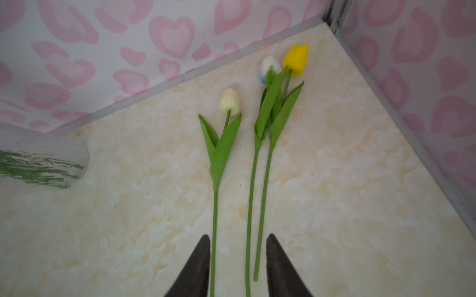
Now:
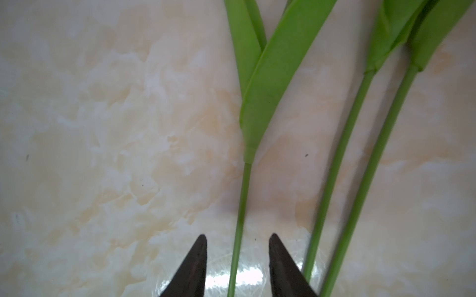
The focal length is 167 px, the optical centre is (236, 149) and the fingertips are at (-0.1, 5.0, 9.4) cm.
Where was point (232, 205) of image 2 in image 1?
[210, 213]
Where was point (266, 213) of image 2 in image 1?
[226, 215]
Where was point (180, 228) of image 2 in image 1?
[187, 230]
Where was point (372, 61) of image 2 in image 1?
[256, 145]
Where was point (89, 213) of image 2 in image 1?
[142, 231]
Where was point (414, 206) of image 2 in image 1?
[288, 200]
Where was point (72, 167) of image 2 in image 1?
[136, 208]
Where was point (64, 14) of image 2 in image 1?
[140, 142]
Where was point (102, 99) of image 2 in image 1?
[153, 174]
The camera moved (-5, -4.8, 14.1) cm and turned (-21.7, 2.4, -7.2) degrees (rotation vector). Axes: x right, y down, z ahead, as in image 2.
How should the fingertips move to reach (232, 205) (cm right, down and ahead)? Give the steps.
Same point in image 1: (210, 213)
Lens distortion: small
Corrected for the turn = (210, 213) rotated by (21.7, -2.4, 7.2) degrees = (201, 143)
Disparity in y = 143 - 205 = -62 px
Pixels from centre = 143 - 149 = -6 px
Depth = (focal length * move down - pixels from centre * move ahead) / disparity = (167 * (-4.8) - (-6) * 14.1) / (-62) = (-801.6 - (-84.6)) / (-62) = -717 / (-62) = 11.6 cm
Right of the camera ~ -0.3 cm
Down from the camera ~ 3.6 cm
From the fingertips = (right, down, depth) - fingertips = (-0.3, 3.6, 11.6) - (-0.1, 5.0, 9.4) = (-0.2, -1.4, 2.2) cm
If I closed now, would that point be between the fingertips? no
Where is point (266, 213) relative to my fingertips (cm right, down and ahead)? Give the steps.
Same point in image 1: (226, 215)
Lens distortion: small
Corrected for the turn = (226, 215) rotated by (21.7, -2.4, 7.2) degrees = (216, 147)
Disparity in y = 147 - 213 = -66 px
Pixels from centre = 147 - 149 = -2 px
Depth = (focal length * move down - pixels from centre * move ahead) / disparity = (167 * (-4.8) - (-2) * 14.1) / (-66) = (-801.6 - (-28.2)) / (-66) = -773.4 / (-66) = 11.7 cm
Right of the camera ~ 2.1 cm
Down from the camera ~ 4.2 cm
From the fingertips = (right, down, depth) - fingertips = (2.1, 4.2, 11.7) - (-0.1, 5.0, 9.4) = (2.2, -0.8, 2.3) cm
If I closed now, would that point be between the fingertips? no
